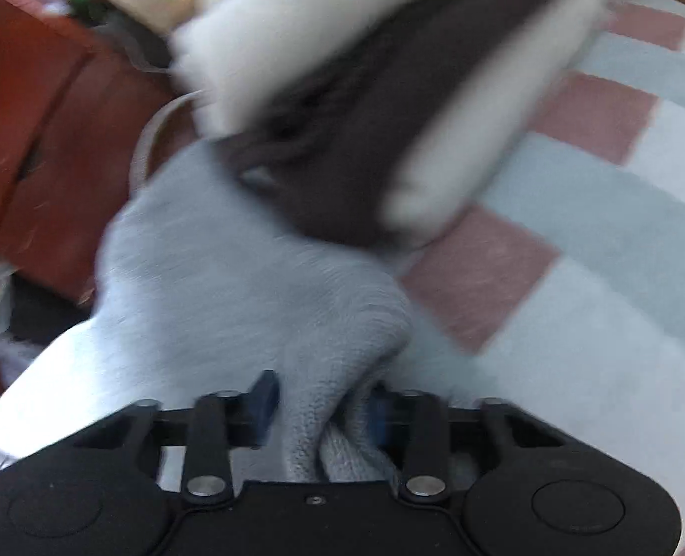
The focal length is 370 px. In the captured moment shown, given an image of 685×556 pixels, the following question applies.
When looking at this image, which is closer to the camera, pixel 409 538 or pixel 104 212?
pixel 409 538

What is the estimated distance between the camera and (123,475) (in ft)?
0.164

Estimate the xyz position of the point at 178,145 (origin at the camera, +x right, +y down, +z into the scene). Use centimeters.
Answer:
(-19.7, -16.5, 39.6)

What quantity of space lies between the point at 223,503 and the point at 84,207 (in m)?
0.568

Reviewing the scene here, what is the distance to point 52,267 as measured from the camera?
0.467 metres

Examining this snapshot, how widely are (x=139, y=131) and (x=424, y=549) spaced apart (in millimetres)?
561

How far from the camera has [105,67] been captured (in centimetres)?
36.1

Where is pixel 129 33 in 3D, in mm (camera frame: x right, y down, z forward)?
(-382, -466, 488)

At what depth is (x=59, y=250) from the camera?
1.514 feet

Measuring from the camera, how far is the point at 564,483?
0.050m

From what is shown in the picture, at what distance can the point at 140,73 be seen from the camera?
15.70 inches

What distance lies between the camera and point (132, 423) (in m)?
0.071

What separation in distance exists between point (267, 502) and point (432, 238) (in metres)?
0.138

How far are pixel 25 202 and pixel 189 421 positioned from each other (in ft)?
1.830

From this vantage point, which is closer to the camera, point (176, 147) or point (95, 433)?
point (95, 433)

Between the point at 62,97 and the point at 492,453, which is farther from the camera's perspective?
the point at 62,97

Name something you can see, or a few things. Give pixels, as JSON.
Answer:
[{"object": "soft grey knitted sweater", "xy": [240, 298]}]

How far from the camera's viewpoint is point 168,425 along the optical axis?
2.98 inches
